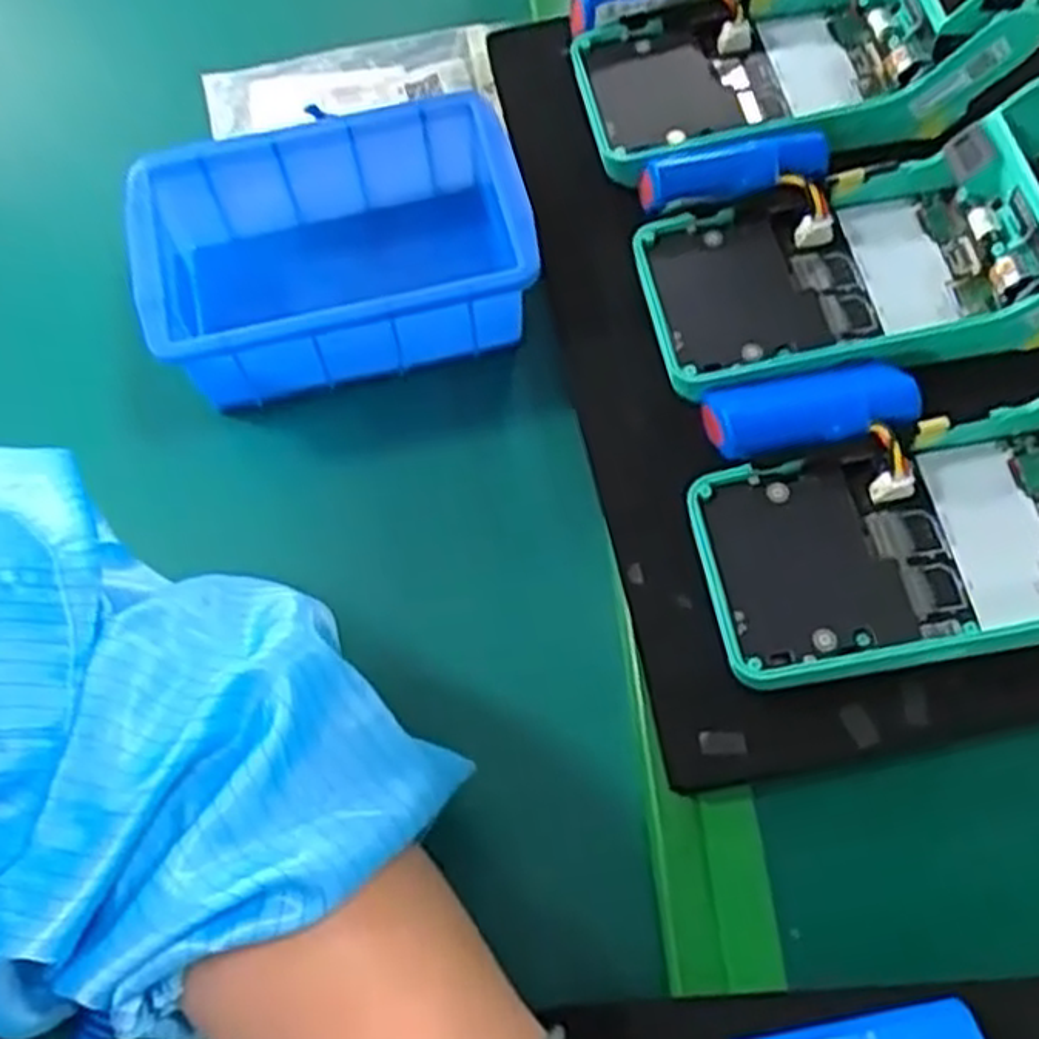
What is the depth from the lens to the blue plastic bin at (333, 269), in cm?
40.8
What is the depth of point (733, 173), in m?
0.380
